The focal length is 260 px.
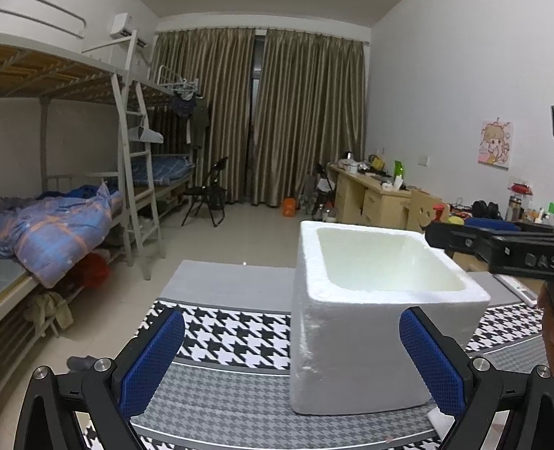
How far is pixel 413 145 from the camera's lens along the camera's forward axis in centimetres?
228.0

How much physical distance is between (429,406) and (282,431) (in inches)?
7.11

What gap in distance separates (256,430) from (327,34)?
171.49 inches

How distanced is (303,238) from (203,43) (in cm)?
412.5

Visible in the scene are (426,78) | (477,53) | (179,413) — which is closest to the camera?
(179,413)

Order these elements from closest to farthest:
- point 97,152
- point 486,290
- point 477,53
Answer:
point 486,290 → point 477,53 → point 97,152

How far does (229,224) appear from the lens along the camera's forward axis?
9.953 feet

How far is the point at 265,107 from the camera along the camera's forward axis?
3.504 metres

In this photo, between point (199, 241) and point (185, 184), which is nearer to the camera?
point (199, 241)

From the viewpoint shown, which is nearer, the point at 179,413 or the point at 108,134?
the point at 179,413

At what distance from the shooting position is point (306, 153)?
12.250 feet

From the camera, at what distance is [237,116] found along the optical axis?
11.602 feet

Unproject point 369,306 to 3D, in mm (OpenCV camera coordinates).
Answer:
(66, 58, 171)

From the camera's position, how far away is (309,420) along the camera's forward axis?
21.7 centimetres

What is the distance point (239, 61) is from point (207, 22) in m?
0.937

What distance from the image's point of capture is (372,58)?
3.169 meters

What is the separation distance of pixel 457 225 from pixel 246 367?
0.923 ft

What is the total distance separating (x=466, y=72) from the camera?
52.85 inches

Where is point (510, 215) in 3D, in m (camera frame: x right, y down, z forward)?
(1.212, -0.064, 0.953)

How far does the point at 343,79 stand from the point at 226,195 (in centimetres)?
250.3

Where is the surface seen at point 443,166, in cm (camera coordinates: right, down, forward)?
(136.1, -49.8, 179.2)

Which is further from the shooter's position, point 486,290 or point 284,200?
point 284,200

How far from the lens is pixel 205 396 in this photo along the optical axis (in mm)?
238
